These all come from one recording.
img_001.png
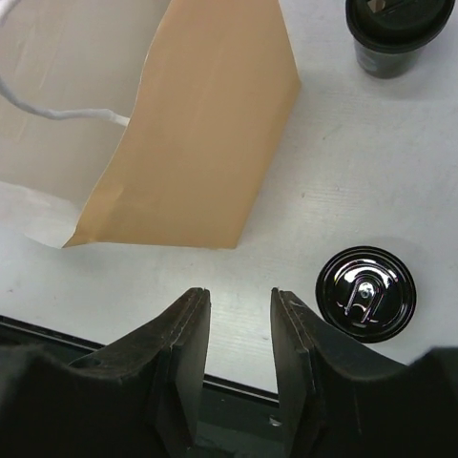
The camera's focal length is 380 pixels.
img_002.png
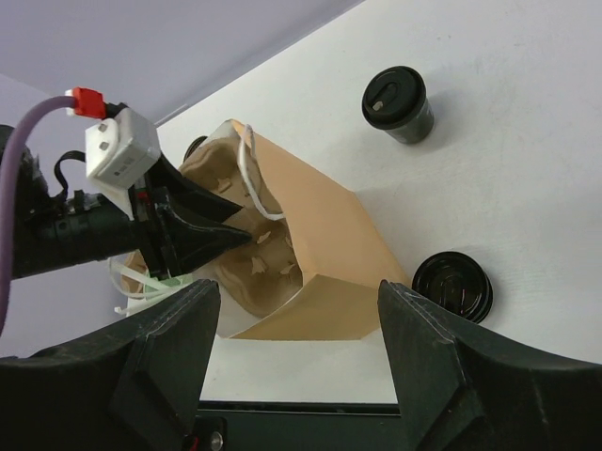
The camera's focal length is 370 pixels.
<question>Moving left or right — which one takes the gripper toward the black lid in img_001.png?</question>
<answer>right</answer>
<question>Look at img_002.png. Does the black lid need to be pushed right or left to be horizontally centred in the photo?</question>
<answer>left</answer>
